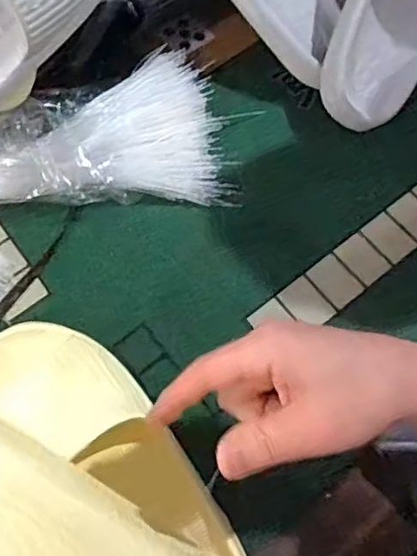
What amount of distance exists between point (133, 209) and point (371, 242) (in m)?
0.20

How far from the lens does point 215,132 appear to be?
1.699ft

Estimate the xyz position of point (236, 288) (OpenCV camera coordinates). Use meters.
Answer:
(0.021, 0.007, 0.489)

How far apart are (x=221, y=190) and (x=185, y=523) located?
254 mm

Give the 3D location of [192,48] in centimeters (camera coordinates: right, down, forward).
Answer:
(-1.5, -22.4, 56.2)

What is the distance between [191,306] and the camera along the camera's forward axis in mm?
479

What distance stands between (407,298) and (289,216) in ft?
0.37

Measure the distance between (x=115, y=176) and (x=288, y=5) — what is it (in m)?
0.23

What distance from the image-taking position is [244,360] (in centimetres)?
32.3

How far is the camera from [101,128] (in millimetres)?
474

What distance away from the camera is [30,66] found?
1.339 feet

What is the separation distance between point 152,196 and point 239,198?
7.5cm

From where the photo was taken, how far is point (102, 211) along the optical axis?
1.614 ft

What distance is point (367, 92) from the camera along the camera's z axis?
20.21 inches

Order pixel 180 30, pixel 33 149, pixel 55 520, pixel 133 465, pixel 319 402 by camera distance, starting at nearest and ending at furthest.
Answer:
1. pixel 55 520
2. pixel 319 402
3. pixel 133 465
4. pixel 33 149
5. pixel 180 30

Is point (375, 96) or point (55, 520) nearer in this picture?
point (55, 520)

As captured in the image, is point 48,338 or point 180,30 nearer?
point 48,338

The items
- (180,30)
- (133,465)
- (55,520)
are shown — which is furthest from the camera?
(180,30)

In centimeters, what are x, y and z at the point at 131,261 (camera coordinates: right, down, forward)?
(-6.3, -1.4, 48.0)

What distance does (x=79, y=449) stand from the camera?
376 millimetres

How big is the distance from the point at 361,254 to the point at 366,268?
13 mm

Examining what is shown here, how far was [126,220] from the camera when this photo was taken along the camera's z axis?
48.8cm
